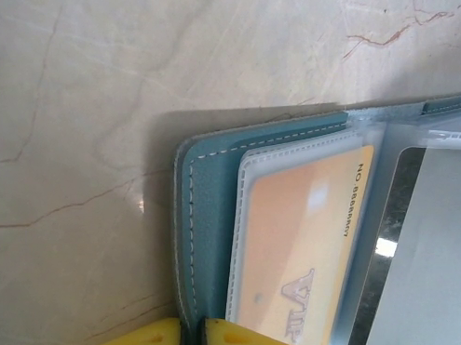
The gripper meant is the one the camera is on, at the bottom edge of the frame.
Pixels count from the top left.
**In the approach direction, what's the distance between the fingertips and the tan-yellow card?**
1.7 centimetres

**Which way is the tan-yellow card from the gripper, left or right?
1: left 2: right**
2: right

